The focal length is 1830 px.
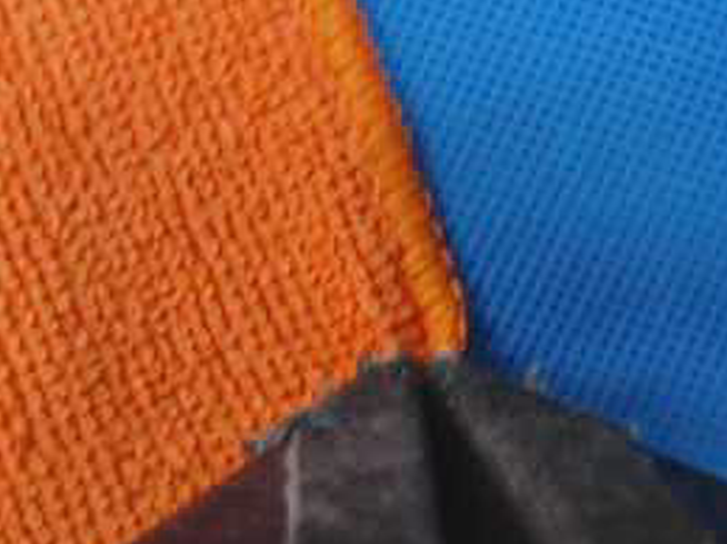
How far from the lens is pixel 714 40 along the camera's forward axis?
162 millimetres

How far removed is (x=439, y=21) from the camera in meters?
0.160

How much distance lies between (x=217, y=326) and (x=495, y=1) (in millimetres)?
38

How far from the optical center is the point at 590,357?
0.158 m

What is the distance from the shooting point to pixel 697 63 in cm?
16.2

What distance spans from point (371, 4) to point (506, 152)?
0.057 feet

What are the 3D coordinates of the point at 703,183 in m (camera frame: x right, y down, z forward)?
(0.029, -0.008, 0.160)

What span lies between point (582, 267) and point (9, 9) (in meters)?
0.054

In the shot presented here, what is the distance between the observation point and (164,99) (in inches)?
6.17

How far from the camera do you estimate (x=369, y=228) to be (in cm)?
16.2

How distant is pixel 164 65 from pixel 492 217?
31 millimetres

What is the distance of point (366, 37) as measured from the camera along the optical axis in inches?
6.25

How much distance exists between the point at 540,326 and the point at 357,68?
2.7 cm

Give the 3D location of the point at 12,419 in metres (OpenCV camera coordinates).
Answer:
(-0.029, 0.012, 0.150)

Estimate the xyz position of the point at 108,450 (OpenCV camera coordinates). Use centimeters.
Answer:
(-2.3, 1.6, 16.1)

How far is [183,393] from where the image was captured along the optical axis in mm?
155

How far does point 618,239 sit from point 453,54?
22 mm

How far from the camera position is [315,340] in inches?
6.50
